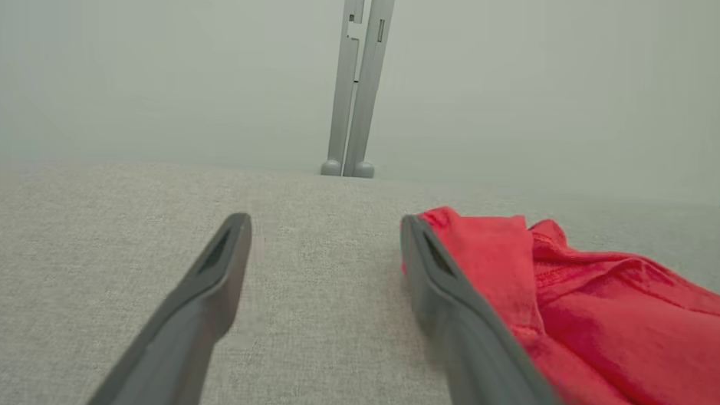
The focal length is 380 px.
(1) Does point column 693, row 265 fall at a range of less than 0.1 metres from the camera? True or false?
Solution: false
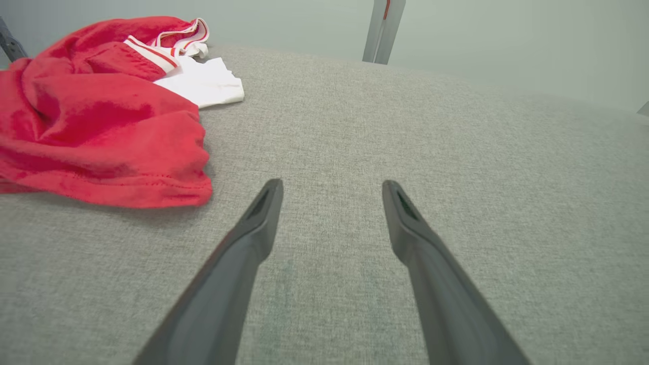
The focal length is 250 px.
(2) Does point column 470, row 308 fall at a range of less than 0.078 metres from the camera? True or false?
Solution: true
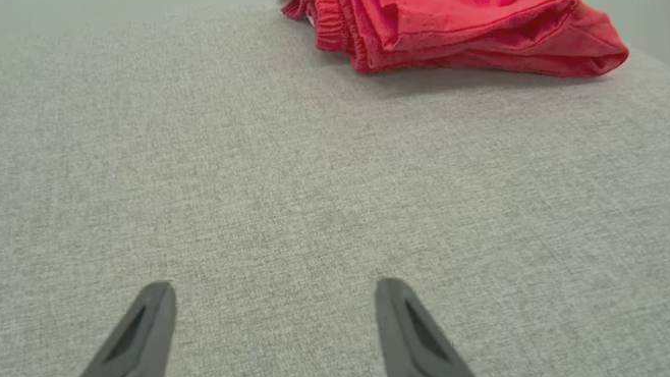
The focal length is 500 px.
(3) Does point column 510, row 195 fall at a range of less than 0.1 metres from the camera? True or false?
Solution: false
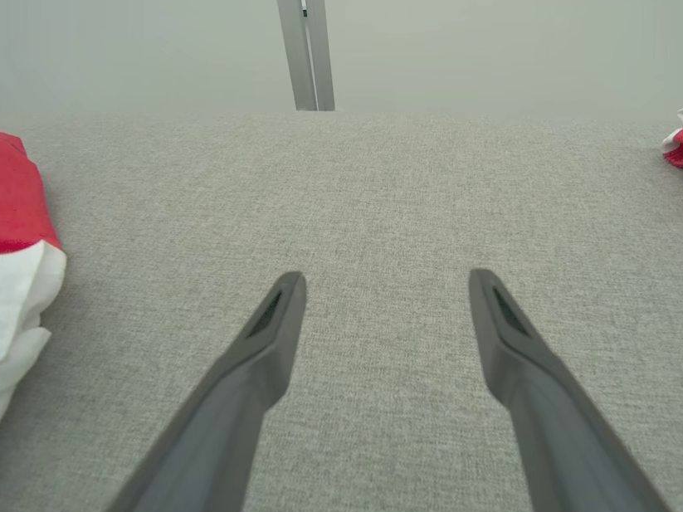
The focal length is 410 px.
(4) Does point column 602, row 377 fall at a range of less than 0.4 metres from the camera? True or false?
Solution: true
